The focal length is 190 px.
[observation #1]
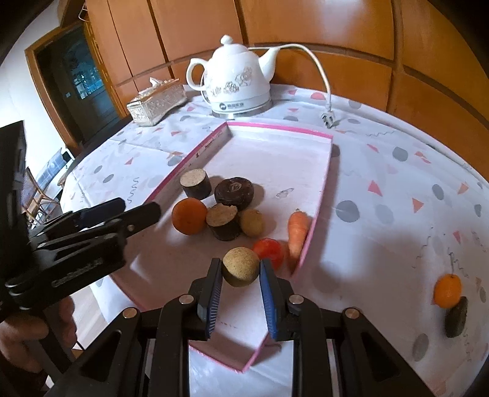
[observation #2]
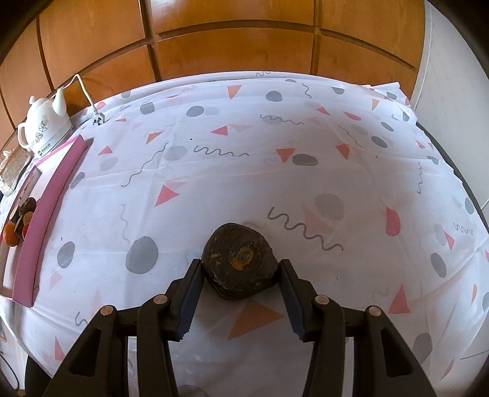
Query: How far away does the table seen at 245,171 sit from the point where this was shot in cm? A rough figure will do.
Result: 19 centimeters.
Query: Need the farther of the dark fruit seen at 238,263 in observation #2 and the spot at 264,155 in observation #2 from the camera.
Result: The spot at 264,155 in observation #2.
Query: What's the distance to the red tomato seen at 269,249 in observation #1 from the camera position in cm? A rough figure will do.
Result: Estimated at 16 centimeters.
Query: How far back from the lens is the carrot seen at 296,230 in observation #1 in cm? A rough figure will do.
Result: Roughly 17 centimeters.
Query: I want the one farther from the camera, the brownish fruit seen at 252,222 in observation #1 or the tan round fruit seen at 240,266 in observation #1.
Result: The brownish fruit is farther.
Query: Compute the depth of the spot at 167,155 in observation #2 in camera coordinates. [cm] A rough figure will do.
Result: That's 21 centimeters.
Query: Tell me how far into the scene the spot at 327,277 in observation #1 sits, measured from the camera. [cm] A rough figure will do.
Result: Maybe 15 centimeters.
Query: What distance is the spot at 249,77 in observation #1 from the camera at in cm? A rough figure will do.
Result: Somewhere near 31 centimeters.
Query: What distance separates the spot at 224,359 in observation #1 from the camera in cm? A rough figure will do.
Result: The depth is 12 centimeters.
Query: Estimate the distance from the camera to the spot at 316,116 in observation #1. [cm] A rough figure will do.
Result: 34 centimeters or so.
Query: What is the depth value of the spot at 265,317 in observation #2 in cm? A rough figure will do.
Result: Maybe 10 centimeters.
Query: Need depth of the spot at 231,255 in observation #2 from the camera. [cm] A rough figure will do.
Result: About 11 centimeters from the camera.
